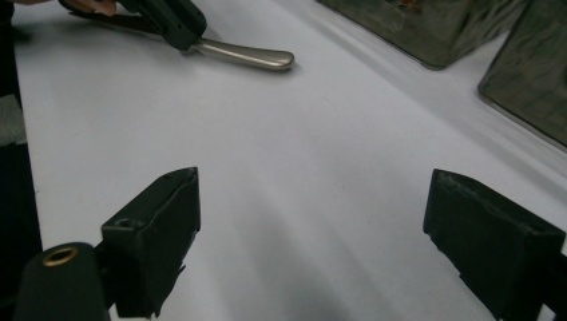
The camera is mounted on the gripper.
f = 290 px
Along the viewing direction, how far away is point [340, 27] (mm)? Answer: 241 mm from the camera.
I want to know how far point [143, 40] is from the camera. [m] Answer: Roughly 0.261 m.
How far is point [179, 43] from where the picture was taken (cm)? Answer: Around 22.2 cm.
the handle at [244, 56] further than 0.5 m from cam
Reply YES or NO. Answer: NO
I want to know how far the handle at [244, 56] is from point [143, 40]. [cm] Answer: About 11.1 cm apart.
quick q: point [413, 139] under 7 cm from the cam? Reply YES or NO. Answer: NO
